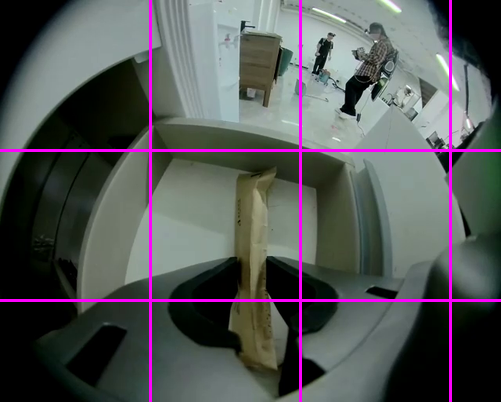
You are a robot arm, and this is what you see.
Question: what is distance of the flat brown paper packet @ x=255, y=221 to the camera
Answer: 10.3 cm

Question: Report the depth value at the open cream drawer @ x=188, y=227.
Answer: 11.7 cm

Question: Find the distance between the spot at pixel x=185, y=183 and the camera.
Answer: 13.3 cm

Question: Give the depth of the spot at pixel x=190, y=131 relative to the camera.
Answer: 10.5 cm

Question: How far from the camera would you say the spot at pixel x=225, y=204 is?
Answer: 13.1 cm

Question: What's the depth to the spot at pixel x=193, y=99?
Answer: 10.8 cm

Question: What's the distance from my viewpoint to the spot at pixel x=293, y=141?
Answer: 10.2 cm

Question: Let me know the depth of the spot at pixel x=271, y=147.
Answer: 11.0 cm

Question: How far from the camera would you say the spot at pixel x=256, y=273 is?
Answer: 9.2 cm

